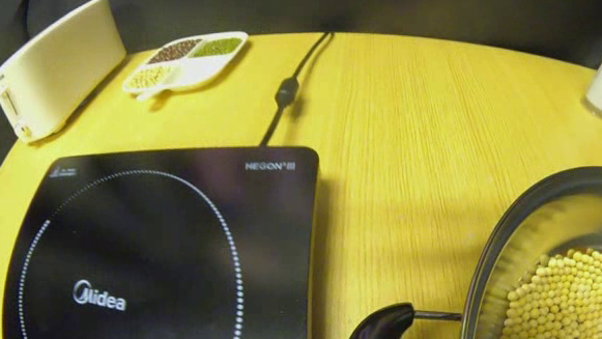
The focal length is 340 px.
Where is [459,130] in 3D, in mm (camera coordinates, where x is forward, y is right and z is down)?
(291, 149, -47)

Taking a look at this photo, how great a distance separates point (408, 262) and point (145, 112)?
35.1cm

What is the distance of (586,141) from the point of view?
10.42 inches

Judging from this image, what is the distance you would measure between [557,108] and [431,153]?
208 millimetres

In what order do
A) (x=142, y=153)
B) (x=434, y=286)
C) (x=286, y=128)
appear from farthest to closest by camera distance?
(x=286, y=128) → (x=142, y=153) → (x=434, y=286)

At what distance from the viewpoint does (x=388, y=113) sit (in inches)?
12.42

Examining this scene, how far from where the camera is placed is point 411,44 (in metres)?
0.43

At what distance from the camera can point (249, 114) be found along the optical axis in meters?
0.33

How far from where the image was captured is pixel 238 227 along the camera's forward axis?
0.602 ft

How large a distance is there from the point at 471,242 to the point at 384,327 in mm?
133

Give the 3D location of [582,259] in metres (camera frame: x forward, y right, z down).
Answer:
(0.148, 0.178, 0.063)

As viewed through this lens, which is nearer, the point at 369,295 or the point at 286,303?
the point at 286,303

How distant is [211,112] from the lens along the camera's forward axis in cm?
34.7

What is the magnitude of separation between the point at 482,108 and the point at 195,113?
31.0 cm

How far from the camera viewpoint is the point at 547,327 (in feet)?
0.42

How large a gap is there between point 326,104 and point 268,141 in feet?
0.26

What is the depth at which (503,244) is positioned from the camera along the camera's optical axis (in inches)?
4.70

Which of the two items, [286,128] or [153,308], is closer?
[153,308]

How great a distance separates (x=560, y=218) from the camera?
143mm

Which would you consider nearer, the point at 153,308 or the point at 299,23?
the point at 153,308

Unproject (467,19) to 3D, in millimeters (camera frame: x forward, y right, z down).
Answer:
(401, 219, -265)

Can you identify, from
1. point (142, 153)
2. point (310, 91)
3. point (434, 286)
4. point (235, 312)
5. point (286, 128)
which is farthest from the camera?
point (310, 91)

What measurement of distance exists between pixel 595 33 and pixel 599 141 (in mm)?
260
